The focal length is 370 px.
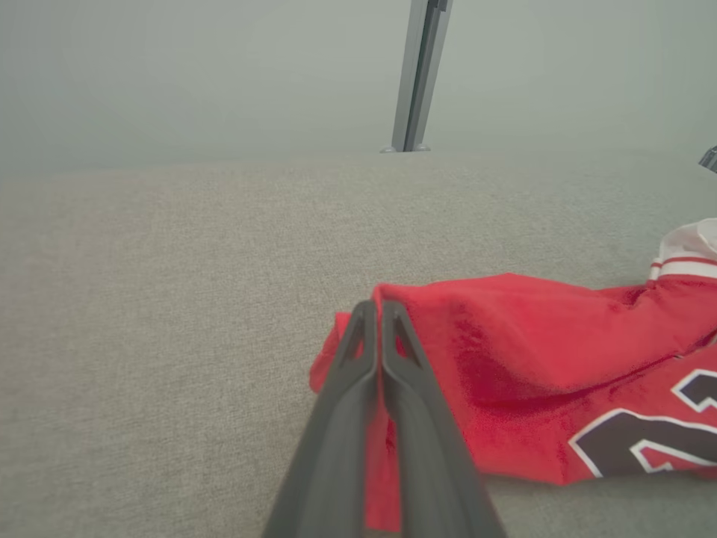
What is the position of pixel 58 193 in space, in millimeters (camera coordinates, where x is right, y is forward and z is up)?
(-249, 318, 62)

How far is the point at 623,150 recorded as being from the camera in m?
0.517

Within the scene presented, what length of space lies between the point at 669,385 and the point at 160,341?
0.261m

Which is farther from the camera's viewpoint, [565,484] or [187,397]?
[187,397]

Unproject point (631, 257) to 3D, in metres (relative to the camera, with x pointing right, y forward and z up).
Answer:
(0.236, 0.299, 0.010)

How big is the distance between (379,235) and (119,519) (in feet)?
0.735

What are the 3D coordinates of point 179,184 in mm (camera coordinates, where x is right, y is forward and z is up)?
(-156, 335, 74)

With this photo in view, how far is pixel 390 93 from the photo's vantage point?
2.188 feet

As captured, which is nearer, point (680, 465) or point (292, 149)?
point (680, 465)

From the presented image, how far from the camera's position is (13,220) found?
0.935 ft

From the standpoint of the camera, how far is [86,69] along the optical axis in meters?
0.519

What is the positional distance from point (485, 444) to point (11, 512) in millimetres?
200

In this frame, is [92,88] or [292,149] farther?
[292,149]

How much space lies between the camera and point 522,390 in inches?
6.42

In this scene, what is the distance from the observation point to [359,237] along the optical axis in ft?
0.937

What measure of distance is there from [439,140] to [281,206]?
0.552m

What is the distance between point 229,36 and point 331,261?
459 mm

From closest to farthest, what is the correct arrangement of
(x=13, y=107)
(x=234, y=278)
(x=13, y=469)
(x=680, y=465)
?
1. (x=680, y=465)
2. (x=13, y=469)
3. (x=234, y=278)
4. (x=13, y=107)

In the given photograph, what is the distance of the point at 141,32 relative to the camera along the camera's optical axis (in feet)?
1.676

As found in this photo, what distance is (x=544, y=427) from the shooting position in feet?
0.536

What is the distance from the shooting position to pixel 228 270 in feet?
0.822

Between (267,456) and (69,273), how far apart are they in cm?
18.2

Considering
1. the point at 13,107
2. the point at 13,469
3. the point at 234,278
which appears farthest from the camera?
the point at 13,107
